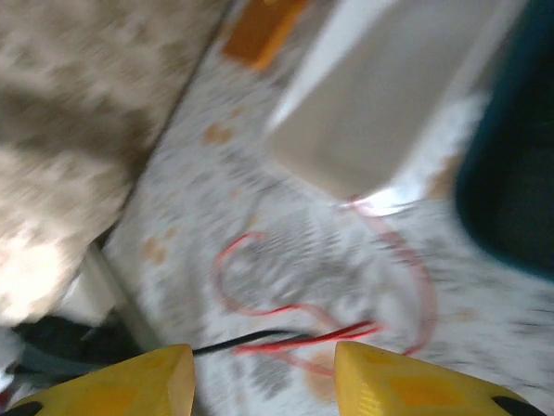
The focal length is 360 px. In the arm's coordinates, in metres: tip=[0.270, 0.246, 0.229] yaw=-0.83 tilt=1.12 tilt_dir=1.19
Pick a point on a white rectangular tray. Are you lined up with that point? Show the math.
White rectangular tray: pixel (378, 103)
Where the gripper would land if lowered vertically: (481, 393)
Error right in the image: about -0.015 m
Error up in the image: about 0.262 m
Image right, in the arm's axes = (cos(yaw), sin(yaw)) = (cos(-0.83), sin(-0.83)) = (0.675, -0.738)
Image up, in the arm's axes = (-sin(yaw), cos(yaw)) = (0.738, 0.675)
Move = error right * image right + error up * image up = -0.015 * (0.675, -0.738) + 0.262 * (0.738, 0.675) = (0.183, 0.188) m
Target = tip + move = (0.270, 0.246) + (0.183, 0.188) = (0.453, 0.434) m
Length of the move = sqrt(0.183^2 + 0.188^2) = 0.262 m
Lined up (within 0.02 m)? 0.262 >= 0.02, so no
